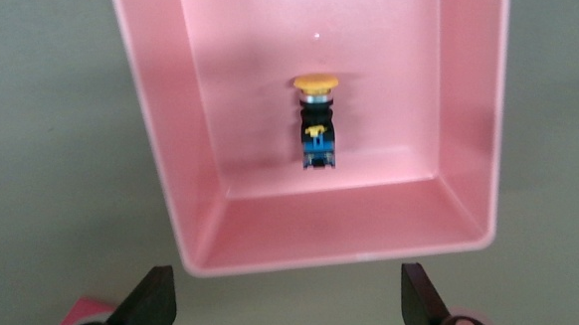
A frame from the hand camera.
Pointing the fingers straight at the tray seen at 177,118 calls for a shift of 9.6 cm to the left and 5.3 cm up.
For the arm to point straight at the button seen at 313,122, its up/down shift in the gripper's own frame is 4.7 cm up.
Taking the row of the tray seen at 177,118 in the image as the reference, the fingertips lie below it.
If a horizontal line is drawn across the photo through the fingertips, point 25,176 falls above it.
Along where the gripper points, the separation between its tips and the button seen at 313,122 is 17.6 cm.
